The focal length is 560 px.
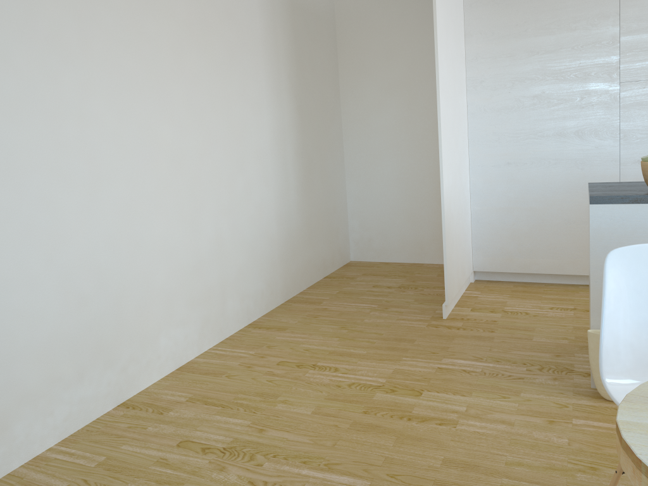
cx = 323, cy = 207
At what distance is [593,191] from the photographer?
2782 mm

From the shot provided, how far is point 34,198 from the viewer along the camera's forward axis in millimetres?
2477

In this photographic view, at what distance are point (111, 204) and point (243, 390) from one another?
1198 millimetres

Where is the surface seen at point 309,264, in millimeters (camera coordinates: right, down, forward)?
(-126, 507, 4969)

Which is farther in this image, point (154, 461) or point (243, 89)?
point (243, 89)

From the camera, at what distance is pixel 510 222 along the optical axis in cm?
454

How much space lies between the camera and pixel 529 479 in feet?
6.81

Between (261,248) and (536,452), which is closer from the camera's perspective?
(536,452)

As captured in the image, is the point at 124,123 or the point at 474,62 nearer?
the point at 124,123

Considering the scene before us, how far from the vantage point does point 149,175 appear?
314cm

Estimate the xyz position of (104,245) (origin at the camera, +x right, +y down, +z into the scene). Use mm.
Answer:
(-1114, 193, 2836)

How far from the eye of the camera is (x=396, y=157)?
548 centimetres

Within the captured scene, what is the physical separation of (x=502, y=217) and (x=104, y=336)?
3143 millimetres

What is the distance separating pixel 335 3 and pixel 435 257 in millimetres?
2681

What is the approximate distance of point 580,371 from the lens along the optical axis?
294 cm

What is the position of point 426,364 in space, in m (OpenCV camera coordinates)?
(0.58, 0.88, 3.15)

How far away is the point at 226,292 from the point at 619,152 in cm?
303

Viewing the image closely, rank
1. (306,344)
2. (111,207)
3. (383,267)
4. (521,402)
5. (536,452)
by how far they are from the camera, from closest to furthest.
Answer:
1. (536,452)
2. (521,402)
3. (111,207)
4. (306,344)
5. (383,267)

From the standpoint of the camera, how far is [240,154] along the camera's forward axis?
3977mm

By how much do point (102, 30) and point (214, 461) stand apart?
2.13m

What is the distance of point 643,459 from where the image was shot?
0.96 meters

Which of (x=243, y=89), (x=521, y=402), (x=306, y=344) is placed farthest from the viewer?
(x=243, y=89)

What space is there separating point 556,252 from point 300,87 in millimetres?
2500
